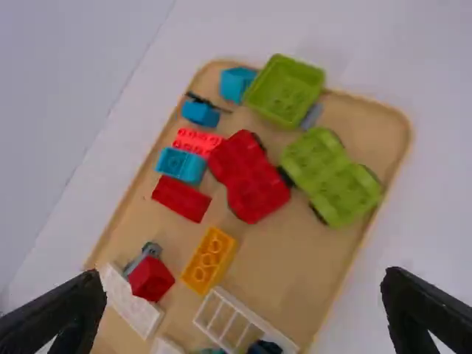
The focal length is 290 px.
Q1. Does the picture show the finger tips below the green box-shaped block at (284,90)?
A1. yes

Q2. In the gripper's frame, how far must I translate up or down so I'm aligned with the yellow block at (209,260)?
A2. down: 13.2 cm

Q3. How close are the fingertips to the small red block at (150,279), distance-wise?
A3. approx 23.5 cm

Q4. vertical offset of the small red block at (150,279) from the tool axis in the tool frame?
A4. down: 15.1 cm

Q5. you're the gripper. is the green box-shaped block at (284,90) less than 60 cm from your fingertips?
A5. yes

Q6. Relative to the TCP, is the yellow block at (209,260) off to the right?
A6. no

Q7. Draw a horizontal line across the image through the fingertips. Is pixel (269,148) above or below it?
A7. above

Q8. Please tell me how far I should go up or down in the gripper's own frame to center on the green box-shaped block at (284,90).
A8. up: 2.4 cm

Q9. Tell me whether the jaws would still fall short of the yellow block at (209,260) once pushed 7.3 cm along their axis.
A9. yes

